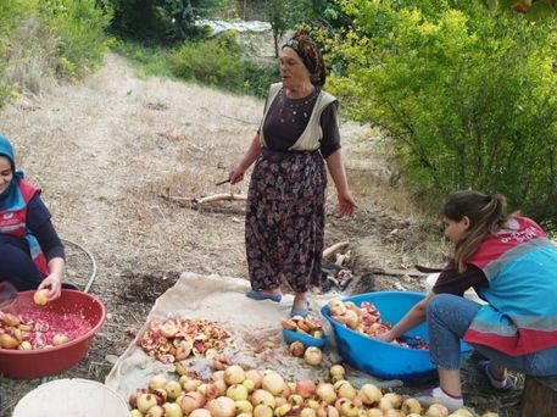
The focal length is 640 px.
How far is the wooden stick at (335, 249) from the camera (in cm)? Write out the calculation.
Endpoints: (322, 258), (348, 241)
Real span ≈ 25.1 cm
Span in pixels = √((348 − 322)² + (258 − 241)²) = 31 px
Depth = focal length × real span / span in pixels = 640 × 25.1 / 31 = 518.2 cm
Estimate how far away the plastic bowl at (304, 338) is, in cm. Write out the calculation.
Endpoints: (282, 334), (326, 343)
Real span ≈ 23.1 cm
Span in pixels = √((326 − 282)² + (343 − 334)²) = 45 px
Depth = focal length × real span / span in pixels = 640 × 23.1 / 45 = 328.5 cm
